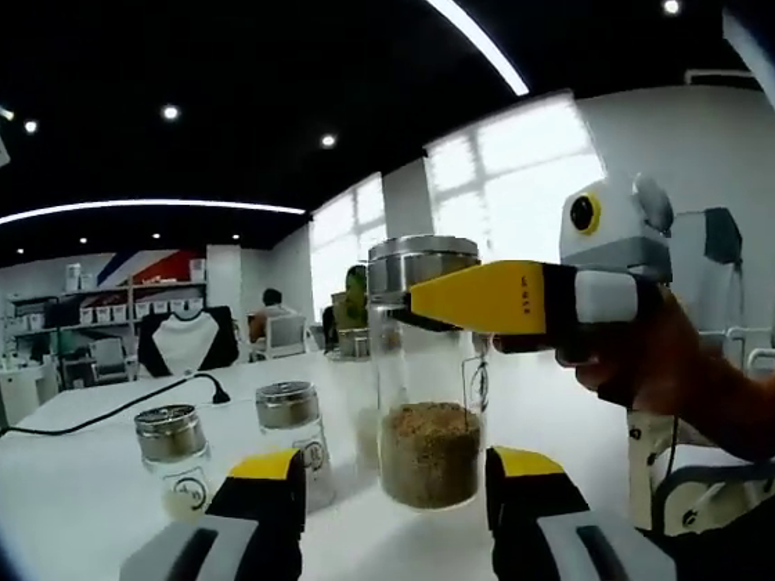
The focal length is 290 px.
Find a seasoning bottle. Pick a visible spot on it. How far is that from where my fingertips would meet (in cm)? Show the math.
Where the fingertips would meet: at (392, 437), depth ≈ 12.4 cm
Seasoning bottle: at (431, 371), depth ≈ 11.1 cm
Ahead = object depth - fingertip depth = 11.1 - 12.4 = -1.3 cm
Right of the fingertips ≈ 1.5 cm
Down from the fingertips ≈ -3.3 cm
Distance = sqrt(ahead^2 + right^2 + down^2) = sqrt((-1.3)^2 + 1.5^2 + (-3.3)^2) = 3.9 cm
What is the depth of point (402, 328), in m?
0.113
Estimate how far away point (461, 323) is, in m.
0.095
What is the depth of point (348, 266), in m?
3.772
